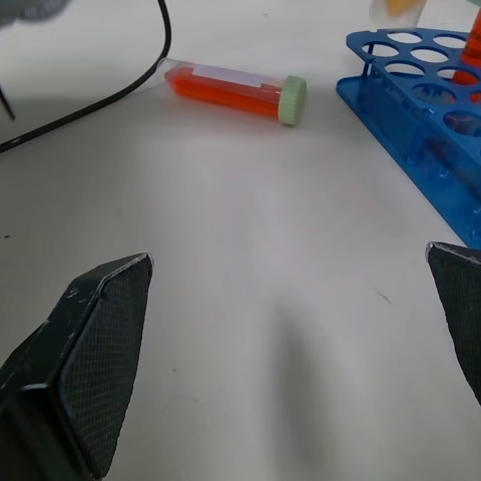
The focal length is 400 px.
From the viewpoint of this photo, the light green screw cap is 11 inches away.
